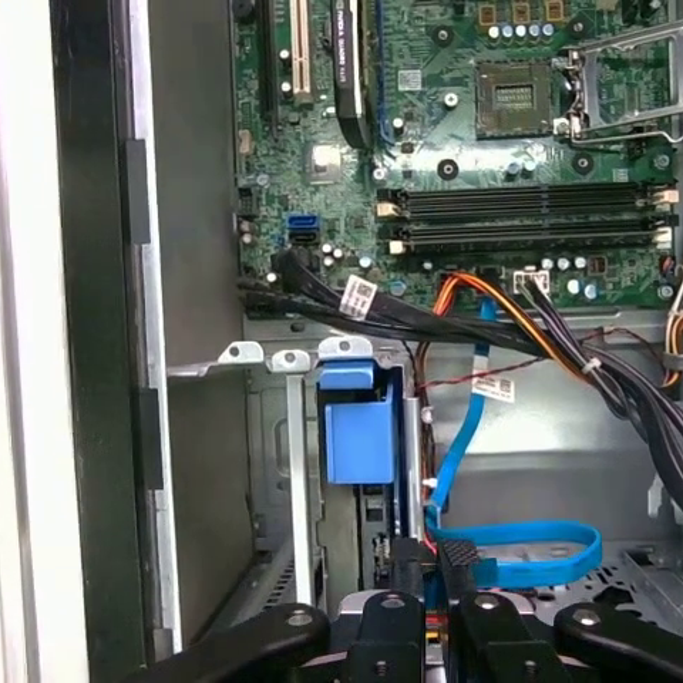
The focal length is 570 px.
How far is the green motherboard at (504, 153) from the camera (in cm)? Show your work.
Physical size ≈ 24.5 cm
Endpoints: (238, 153), (673, 153)
Size in the image = 673 - 238 = 435 px
Distance = focal length · physical size / size in the image = 570 · 24.5 / 435 = 32.1 cm
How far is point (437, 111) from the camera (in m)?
0.318
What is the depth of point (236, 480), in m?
0.307
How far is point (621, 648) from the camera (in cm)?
9.9
